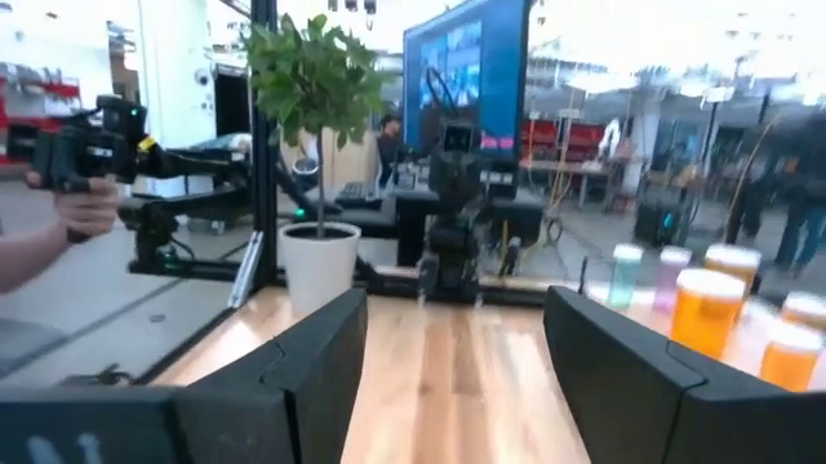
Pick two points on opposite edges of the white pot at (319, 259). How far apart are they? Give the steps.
True size ≈ 11.0 cm
Edge pixels: (285, 268), (354, 268)
Size in the image = 354 - 285 = 69 px
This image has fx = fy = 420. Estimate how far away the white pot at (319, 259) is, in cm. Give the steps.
Distance = focal length * true size / size in the image = 420 * 11.0 / 69 = 67.0 cm
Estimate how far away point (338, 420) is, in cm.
8.2
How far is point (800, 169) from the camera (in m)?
3.81
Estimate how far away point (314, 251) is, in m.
0.65
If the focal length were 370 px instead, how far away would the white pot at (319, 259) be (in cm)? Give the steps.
Distance = focal length * true size / size in the image = 370 * 11.0 / 69 = 59.0 cm
